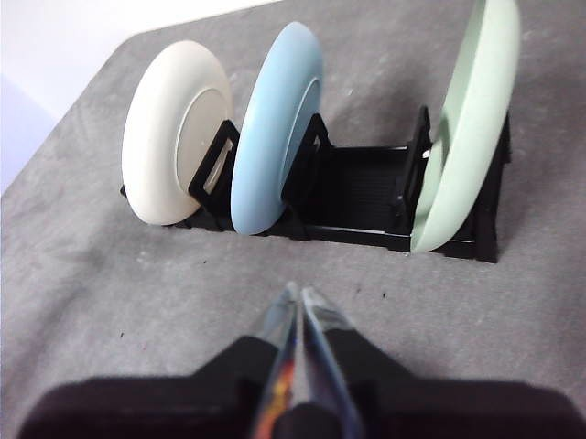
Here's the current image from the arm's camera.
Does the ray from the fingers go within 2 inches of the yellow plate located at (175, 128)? no
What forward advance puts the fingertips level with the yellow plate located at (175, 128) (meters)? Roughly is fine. around 0.27 meters
